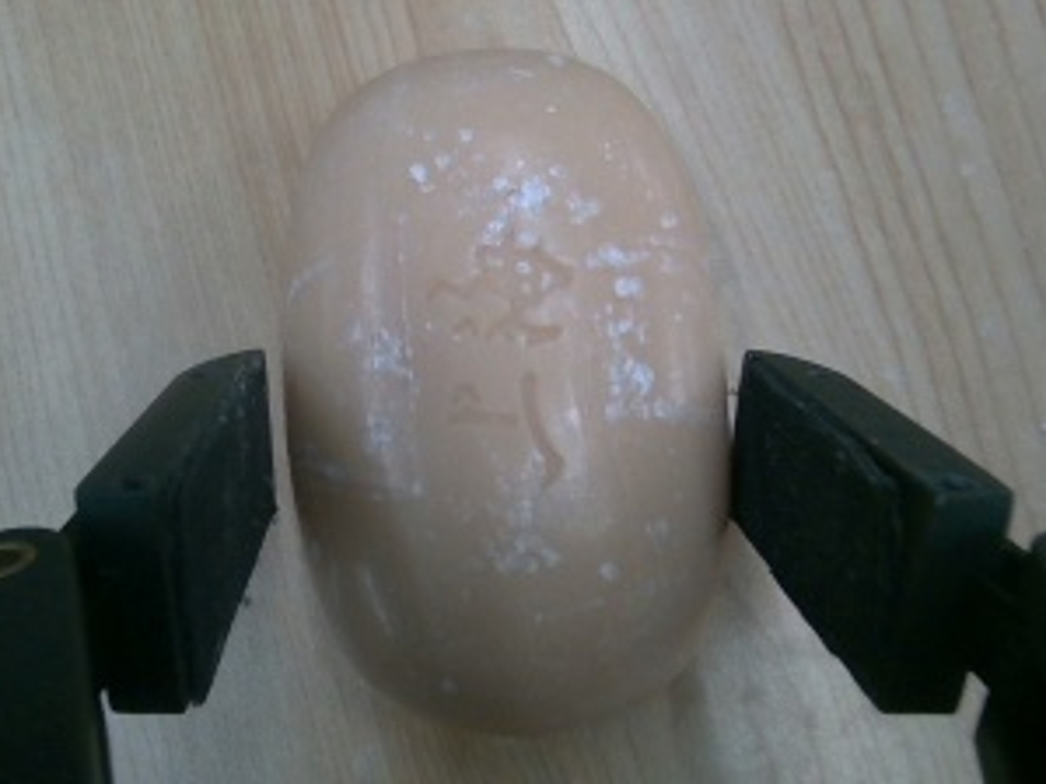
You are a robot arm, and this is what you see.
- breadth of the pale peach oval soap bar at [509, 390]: 4.8 cm.
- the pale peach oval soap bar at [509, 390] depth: 8.9 cm.
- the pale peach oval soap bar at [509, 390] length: 7.8 cm.
